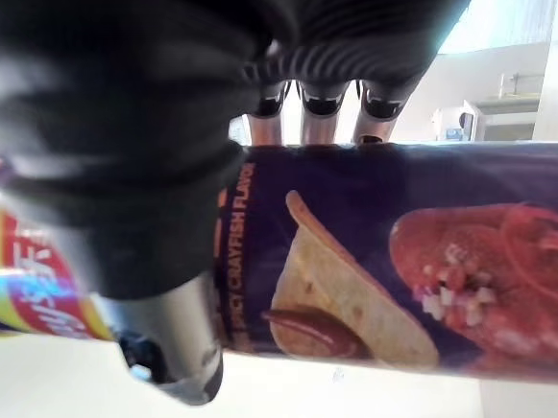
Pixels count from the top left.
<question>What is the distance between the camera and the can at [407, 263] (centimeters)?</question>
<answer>~7.2 cm</answer>
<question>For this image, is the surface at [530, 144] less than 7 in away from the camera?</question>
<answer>Yes</answer>
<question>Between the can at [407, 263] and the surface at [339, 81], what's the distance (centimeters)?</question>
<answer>~4.9 cm</answer>
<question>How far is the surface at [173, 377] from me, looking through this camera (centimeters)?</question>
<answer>~6.8 cm</answer>
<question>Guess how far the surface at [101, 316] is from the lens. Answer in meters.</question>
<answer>~0.088 m</answer>
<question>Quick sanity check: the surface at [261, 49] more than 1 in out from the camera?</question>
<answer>Yes</answer>
